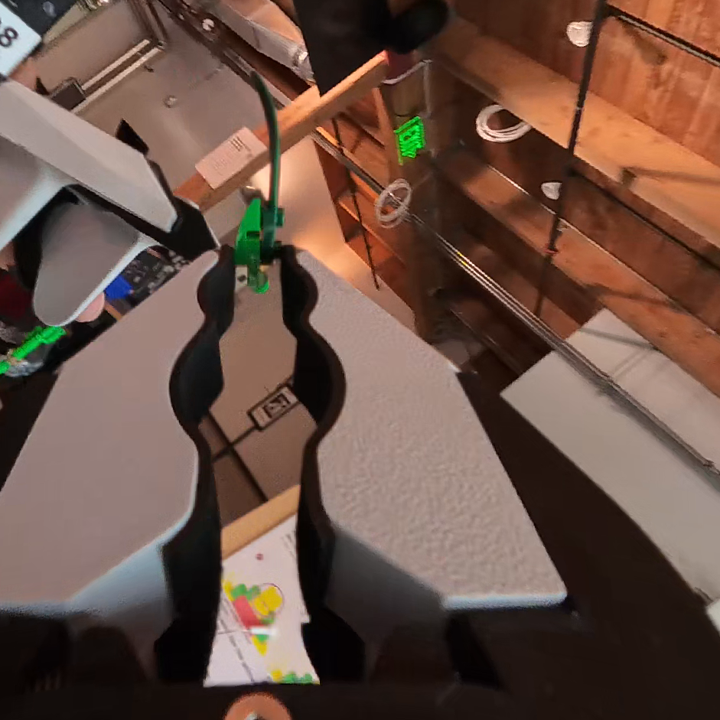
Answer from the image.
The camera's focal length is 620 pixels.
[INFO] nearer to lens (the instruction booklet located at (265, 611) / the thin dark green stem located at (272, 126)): The thin dark green stem
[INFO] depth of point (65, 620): 0.062 m
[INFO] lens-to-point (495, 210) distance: 4.883 m
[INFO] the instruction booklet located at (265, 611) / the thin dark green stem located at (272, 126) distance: 0.508 m
